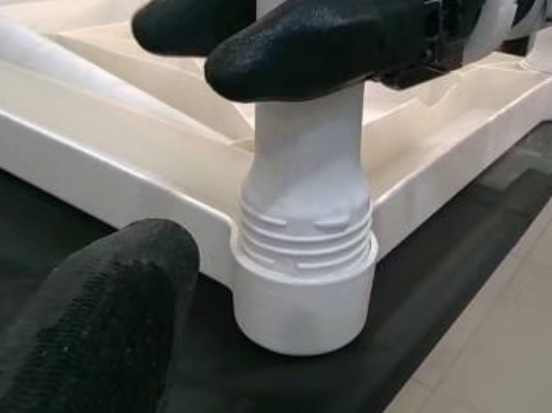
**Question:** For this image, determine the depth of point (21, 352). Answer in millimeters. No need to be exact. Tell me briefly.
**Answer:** Estimated at 67 mm.

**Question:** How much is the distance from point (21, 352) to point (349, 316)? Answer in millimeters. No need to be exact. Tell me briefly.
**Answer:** About 194 mm apart.

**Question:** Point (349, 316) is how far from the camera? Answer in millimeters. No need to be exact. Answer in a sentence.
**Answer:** I'd say 251 mm.

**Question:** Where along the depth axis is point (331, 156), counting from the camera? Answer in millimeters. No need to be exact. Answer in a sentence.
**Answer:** I'd estimate 219 mm.

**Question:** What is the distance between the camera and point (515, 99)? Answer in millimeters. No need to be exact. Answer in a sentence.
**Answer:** It's roughly 427 mm from the lens.

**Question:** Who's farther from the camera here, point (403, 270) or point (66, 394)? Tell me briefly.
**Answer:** point (403, 270)

